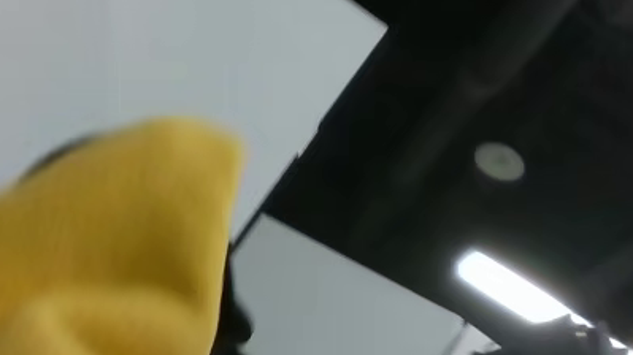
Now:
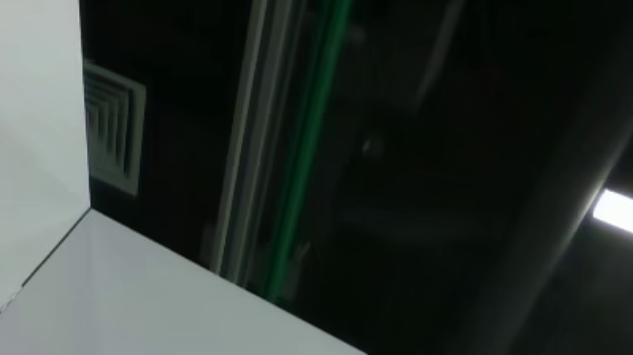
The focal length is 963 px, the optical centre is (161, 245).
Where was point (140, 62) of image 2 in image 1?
out of view
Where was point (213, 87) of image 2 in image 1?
out of view
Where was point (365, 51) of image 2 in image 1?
out of view
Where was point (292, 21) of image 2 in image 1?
out of view
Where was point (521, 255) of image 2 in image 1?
out of view
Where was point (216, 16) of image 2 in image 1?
out of view
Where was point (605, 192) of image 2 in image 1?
out of view
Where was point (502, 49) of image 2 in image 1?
out of view
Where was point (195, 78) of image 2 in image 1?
out of view
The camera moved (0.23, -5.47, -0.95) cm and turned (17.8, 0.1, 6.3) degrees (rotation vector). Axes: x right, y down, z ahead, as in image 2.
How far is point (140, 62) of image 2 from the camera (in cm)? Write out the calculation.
In image 1: out of view, so can't triangulate
Depth by eye ≈ 286.5 cm
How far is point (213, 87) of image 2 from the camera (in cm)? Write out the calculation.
In image 1: out of view, so can't triangulate
Depth by eye ≈ 278.6 cm
